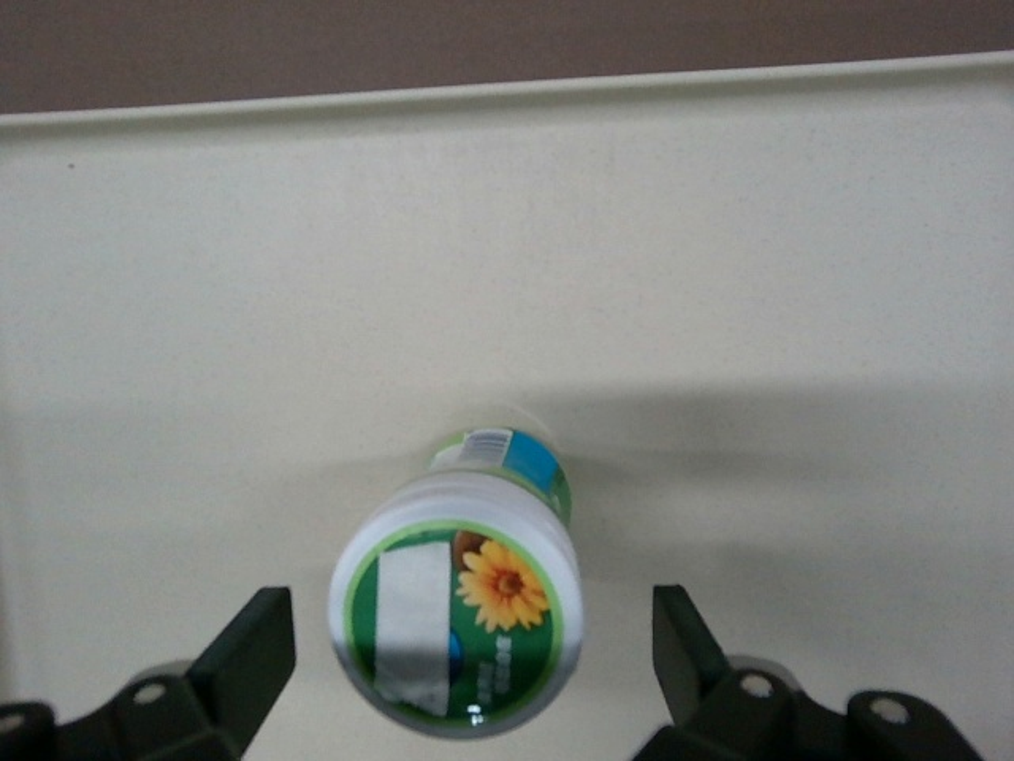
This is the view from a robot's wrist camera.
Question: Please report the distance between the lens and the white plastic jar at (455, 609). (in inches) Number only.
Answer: 5.0

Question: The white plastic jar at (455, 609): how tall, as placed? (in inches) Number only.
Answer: 3.3

